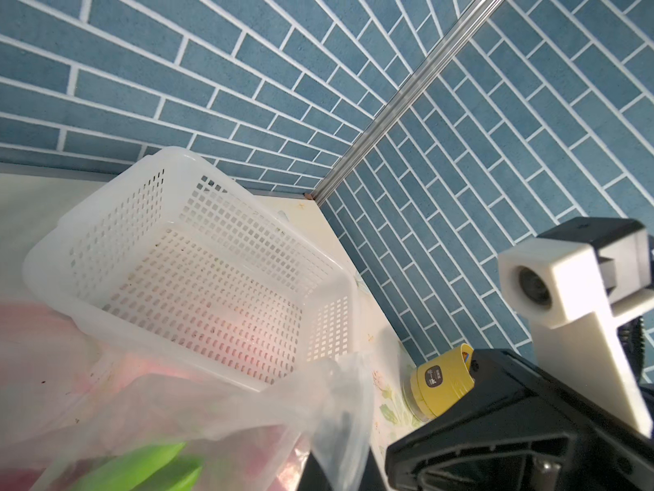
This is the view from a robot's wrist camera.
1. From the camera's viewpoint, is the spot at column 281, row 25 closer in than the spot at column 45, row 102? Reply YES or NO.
NO
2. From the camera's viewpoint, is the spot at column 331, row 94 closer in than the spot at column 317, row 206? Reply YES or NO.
YES
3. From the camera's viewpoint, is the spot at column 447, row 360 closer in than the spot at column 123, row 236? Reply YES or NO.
NO
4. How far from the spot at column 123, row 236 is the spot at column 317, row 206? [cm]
Just about 51.3 cm.
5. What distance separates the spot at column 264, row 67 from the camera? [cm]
Its depth is about 43.6 cm.
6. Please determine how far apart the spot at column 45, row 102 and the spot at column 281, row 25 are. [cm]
Around 29.1 cm.
